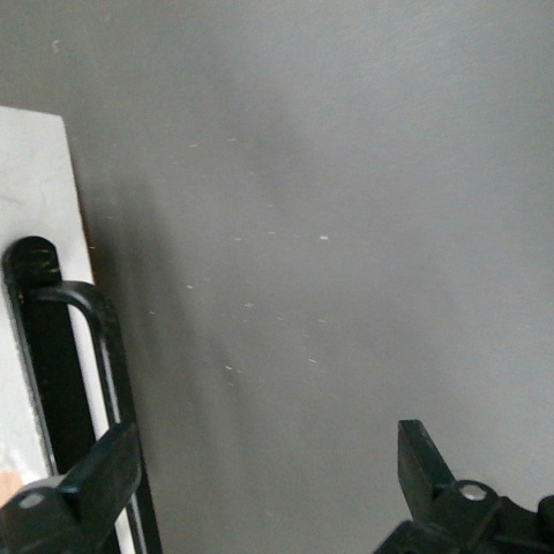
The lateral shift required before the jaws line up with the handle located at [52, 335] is ninety-seven millimetres left.
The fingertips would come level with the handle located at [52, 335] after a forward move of thirty-four millimetres.
